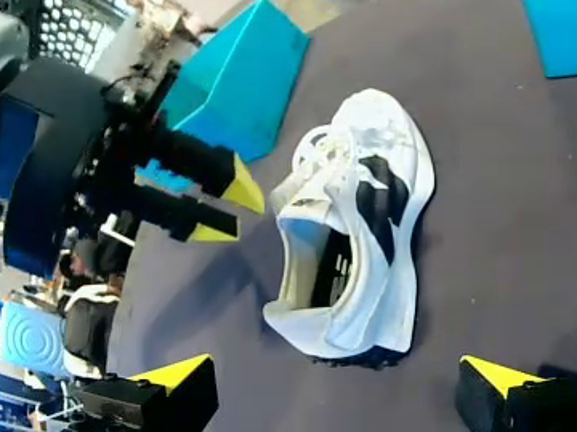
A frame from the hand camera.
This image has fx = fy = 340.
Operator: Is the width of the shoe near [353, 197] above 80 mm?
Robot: Yes.
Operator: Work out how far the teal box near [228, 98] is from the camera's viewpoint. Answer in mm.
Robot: 453
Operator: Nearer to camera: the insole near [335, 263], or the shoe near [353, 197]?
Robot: shoe
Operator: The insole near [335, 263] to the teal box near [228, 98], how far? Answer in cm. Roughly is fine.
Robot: 32
